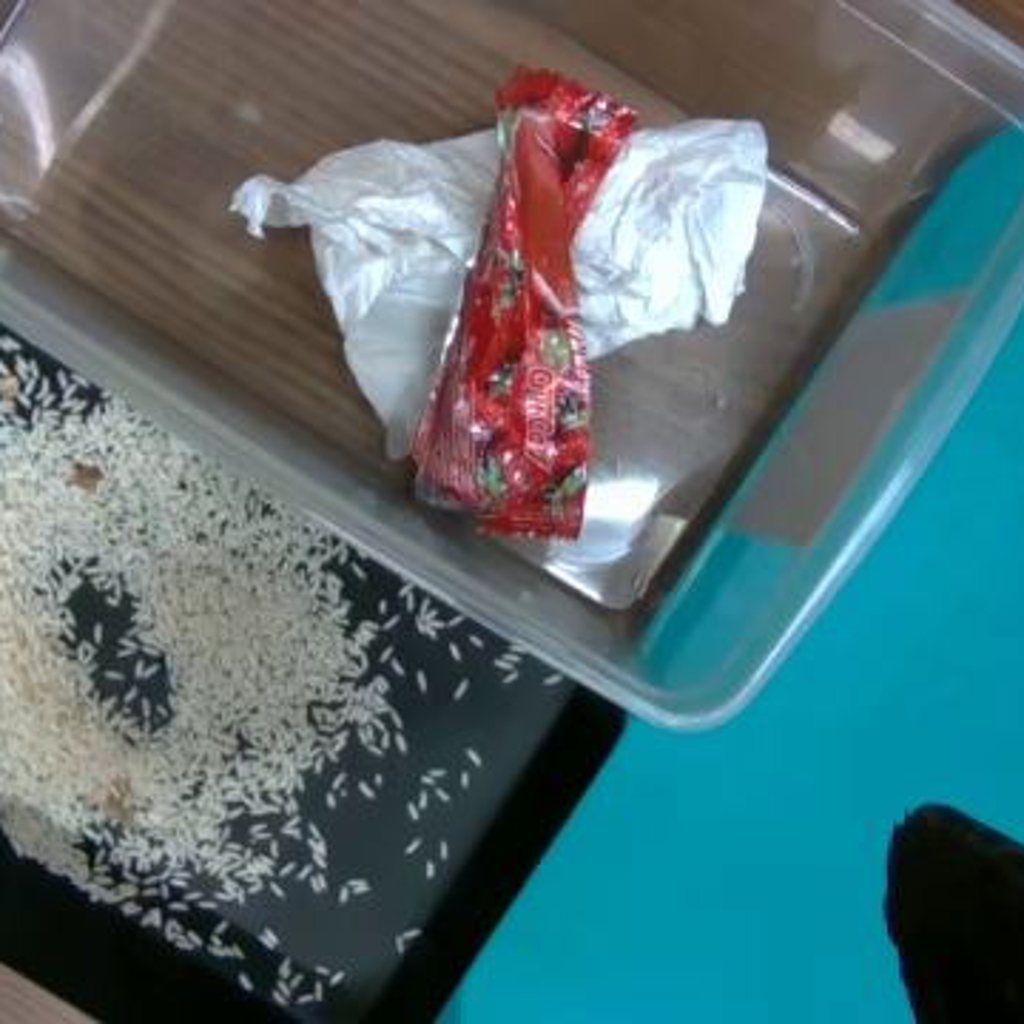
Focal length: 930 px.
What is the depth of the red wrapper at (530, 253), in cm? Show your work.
True size ≈ 13.3 cm
Endpoints: (490, 531), (556, 75)
Apparent size = √((556 - 490)² + (531 - 75)²) = 461 px
Distance = focal length · true size / apparent size = 930 · 13.3 / 461 = 26.8 cm
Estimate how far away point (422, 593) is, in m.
0.32
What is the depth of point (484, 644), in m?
0.32
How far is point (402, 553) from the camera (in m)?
0.23
